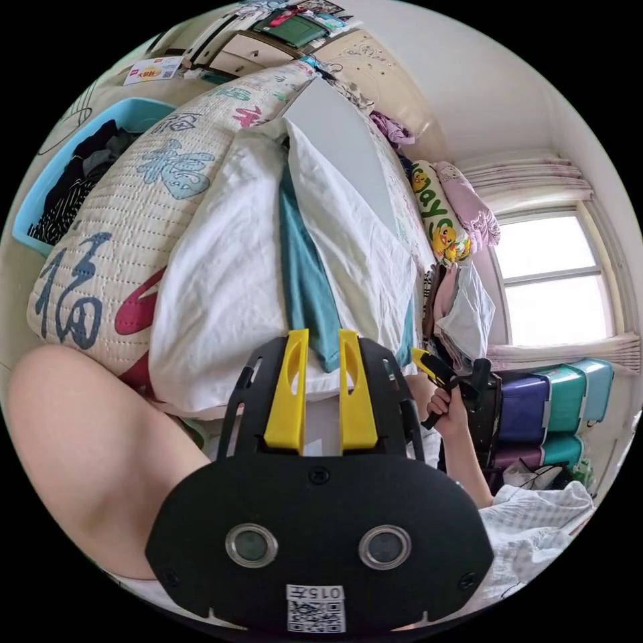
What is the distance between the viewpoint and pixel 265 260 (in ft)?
0.545

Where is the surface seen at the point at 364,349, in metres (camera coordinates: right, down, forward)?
(0.023, 0.012, 0.102)

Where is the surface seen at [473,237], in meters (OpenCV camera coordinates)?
(1.166, -0.698, 1.071)

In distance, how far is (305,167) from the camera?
17.8cm

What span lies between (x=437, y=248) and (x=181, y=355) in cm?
162.2

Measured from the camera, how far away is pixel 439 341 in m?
0.635

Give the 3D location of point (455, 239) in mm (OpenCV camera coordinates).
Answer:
(963, -641, 1074)

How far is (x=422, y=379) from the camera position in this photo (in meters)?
0.487

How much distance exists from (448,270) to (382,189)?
0.456 m

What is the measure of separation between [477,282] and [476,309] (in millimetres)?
147

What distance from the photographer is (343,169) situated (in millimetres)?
326

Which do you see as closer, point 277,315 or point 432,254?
point 277,315

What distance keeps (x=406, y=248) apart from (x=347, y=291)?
21.02 inches

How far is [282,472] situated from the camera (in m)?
0.046

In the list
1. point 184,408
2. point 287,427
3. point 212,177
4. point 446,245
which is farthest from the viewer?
point 446,245

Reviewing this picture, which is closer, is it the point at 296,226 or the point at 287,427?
the point at 287,427

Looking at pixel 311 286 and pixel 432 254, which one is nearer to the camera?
pixel 311 286

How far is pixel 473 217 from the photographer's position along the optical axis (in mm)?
915

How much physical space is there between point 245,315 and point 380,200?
0.533 meters

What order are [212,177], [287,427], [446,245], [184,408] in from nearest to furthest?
1. [287,427]
2. [184,408]
3. [212,177]
4. [446,245]

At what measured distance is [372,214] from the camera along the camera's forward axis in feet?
1.223

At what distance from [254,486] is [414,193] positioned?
188.3 centimetres

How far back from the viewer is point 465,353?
615mm
